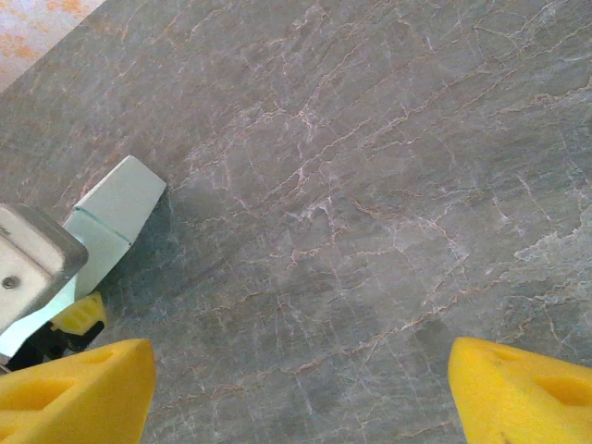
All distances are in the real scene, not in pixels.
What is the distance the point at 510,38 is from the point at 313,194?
0.142 meters

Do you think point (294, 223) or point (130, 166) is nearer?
point (294, 223)

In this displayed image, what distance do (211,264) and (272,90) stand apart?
0.144 metres

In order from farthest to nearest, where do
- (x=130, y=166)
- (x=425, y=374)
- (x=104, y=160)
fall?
1. (x=104, y=160)
2. (x=130, y=166)
3. (x=425, y=374)

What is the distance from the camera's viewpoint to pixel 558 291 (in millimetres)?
162

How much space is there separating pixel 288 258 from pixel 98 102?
348mm

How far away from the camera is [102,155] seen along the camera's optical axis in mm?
405

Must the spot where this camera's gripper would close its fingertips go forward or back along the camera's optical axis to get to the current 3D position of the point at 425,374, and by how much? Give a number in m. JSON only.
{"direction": "forward", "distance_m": 0.091}

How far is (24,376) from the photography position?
0.234 feet

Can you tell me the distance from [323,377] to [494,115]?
176 millimetres

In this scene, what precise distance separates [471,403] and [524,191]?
0.428 feet

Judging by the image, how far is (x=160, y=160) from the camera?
1.127 ft

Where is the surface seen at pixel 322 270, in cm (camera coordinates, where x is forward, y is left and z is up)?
(22.8, -1.4, -3.2)

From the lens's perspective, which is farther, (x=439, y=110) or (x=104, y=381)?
(x=439, y=110)

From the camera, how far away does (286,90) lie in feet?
0.903

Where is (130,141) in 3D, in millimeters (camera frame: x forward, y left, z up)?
(379, 178, 81)

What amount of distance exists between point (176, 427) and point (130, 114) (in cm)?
31.0

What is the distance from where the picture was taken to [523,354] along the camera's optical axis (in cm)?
7.9

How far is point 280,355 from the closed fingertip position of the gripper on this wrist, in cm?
14.8

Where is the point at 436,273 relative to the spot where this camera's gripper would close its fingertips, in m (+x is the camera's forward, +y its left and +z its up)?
(0.098, -0.072, 0.006)

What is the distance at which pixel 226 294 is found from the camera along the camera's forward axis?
26.6 centimetres

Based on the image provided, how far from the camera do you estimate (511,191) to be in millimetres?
180

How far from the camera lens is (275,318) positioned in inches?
9.42

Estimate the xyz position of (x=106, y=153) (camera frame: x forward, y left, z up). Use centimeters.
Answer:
(40.0, 21.5, 7.3)

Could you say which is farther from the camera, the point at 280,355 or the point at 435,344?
the point at 280,355

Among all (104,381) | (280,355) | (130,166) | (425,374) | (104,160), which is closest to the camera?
(104,381)

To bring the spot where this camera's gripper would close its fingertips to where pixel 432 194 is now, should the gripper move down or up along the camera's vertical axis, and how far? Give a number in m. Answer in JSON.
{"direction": "up", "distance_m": 0.049}
